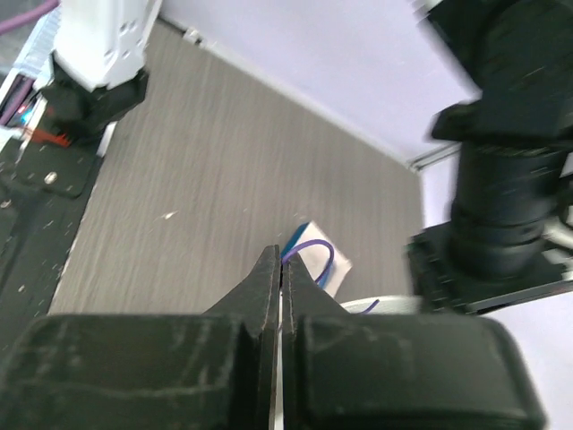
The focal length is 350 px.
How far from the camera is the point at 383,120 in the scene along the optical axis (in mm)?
836

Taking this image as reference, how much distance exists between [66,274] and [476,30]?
1.462 ft

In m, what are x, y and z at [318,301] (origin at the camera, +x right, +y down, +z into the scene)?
(0.008, 0.022, 0.089)

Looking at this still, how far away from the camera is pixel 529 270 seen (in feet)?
0.760

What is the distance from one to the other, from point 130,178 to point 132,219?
5.7cm

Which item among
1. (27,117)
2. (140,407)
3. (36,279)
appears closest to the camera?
(140,407)

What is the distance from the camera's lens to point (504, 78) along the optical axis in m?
0.146

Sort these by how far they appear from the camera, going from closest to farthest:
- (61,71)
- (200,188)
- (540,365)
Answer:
(61,71), (200,188), (540,365)

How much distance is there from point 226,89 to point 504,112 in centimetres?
53.8

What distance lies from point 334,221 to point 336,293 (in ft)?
0.450

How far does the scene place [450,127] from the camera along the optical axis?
0.181m

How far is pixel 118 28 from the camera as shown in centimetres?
29.2

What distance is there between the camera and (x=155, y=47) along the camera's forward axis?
21.96 inches

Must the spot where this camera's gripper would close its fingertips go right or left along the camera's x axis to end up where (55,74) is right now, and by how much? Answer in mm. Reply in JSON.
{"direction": "left", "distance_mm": 224}

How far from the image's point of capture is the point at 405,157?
93.9 cm

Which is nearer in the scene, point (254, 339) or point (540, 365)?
point (254, 339)

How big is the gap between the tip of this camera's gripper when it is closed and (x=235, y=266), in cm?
39.3

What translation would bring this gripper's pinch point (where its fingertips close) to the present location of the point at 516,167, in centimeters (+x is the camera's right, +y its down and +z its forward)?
(11.6, -4.1, 2.2)

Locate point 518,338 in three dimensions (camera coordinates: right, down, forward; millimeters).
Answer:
(435, 232, 652)

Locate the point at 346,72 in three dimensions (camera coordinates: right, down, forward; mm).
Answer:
(121, -292, 717)

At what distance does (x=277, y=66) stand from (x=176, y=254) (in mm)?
454

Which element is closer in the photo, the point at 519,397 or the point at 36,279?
the point at 519,397

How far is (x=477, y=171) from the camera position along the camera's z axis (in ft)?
0.612

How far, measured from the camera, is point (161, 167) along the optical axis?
0.507 metres

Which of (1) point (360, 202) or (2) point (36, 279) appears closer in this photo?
(2) point (36, 279)

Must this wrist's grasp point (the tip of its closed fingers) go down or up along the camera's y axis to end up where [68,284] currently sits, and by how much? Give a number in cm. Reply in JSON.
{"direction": "down", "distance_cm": 6.2}

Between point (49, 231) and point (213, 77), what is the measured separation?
362 mm
